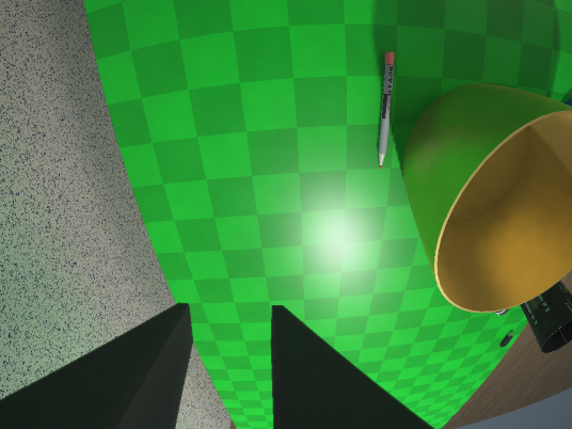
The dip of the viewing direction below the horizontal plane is 56 deg.
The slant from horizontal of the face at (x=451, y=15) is 0 deg.
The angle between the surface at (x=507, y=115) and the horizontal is 86 deg.
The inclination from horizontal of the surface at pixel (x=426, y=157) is 82 deg.
